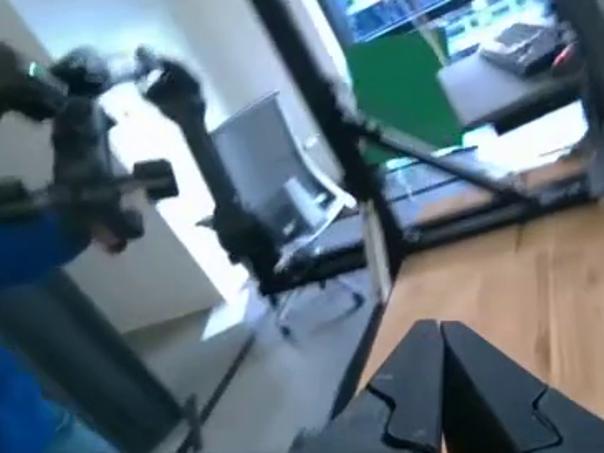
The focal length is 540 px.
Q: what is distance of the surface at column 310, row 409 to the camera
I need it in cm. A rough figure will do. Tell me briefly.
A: Approximately 203 centimetres.
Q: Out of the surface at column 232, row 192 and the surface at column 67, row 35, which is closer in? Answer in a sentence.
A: That's the surface at column 232, row 192.
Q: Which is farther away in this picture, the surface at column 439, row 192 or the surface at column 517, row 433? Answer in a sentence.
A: It would be the surface at column 439, row 192.
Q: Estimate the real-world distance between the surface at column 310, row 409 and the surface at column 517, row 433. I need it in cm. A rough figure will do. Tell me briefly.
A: Approximately 208 centimetres.
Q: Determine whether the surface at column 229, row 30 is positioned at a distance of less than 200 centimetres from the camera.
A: No
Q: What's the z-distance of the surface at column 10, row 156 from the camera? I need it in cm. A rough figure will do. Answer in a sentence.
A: It's roughly 279 centimetres from the lens.
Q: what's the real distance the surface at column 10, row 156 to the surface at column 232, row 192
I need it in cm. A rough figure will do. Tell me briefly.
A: Just about 226 centimetres.
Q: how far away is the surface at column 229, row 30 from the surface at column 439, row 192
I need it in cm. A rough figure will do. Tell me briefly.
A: roughly 254 centimetres
